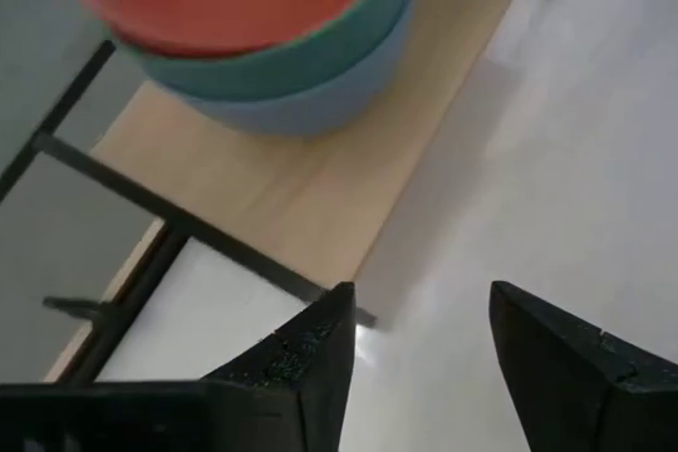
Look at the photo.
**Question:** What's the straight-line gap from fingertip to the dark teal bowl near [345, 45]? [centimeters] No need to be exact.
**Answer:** 12

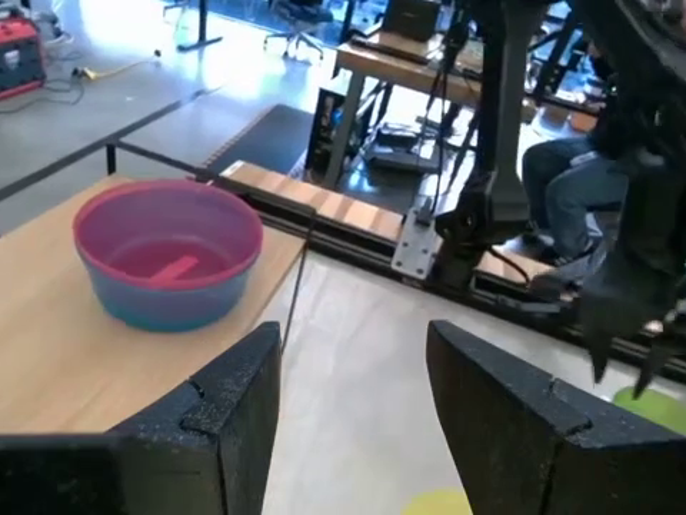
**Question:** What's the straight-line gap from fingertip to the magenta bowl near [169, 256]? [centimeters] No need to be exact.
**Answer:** 26

